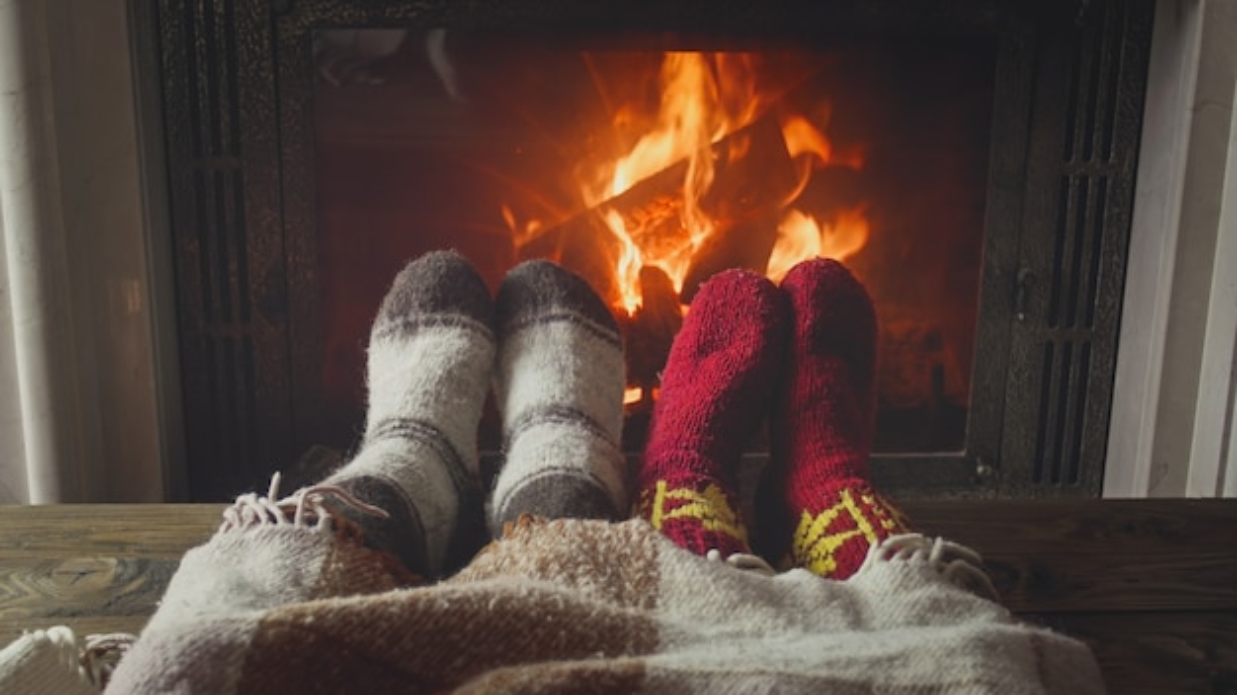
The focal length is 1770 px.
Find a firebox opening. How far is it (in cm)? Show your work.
Pixel: (662, 184)
Edge pixels: (319, 160), (983, 214)
Size in the image = sqrt((983 - 319)^2 + (214 - 160)^2) = 666 px
Actual size ≈ 68.4 cm
Distance = focal length * actual size / size in the image = 1770 * 68.4 / 666 = 181.8 cm
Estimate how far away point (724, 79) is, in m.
1.797
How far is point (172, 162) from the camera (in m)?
1.716
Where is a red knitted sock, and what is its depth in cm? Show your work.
Pixel: (826, 429)
Edge pixels: (823, 575), (830, 263)
Size in the image = sqrt((830 - 823)^2 + (575 - 263)^2) = 312 px
Actual size ≈ 23.6 cm
Distance = focal length * actual size / size in the image = 1770 * 23.6 / 312 = 133.9 cm
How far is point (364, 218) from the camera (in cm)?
180.7
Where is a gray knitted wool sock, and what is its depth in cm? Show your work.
Pixel: (425, 409)
Edge pixels: (410, 567), (445, 251)
Size in the image = sqrt((445 - 410)^2 + (567 - 251)^2) = 318 px
Actual size ≈ 23.9 cm
Distance = focal length * actual size / size in the image = 1770 * 23.9 / 318 = 133.0 cm
